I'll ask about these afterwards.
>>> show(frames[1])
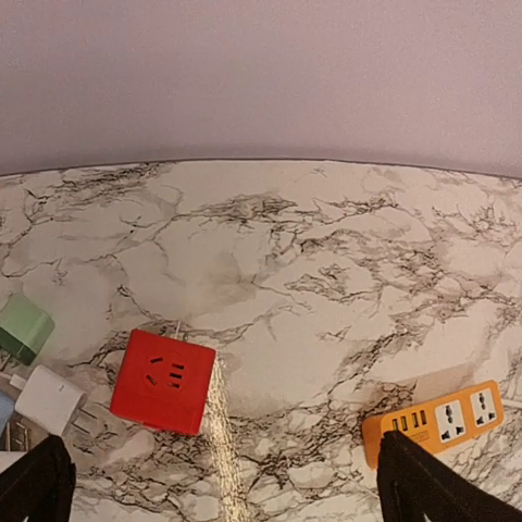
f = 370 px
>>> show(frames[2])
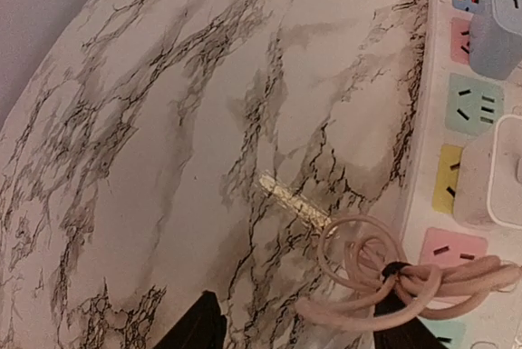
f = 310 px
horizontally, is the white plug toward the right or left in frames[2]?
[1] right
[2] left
[1]
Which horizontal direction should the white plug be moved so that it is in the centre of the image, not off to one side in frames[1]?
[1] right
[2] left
[1]
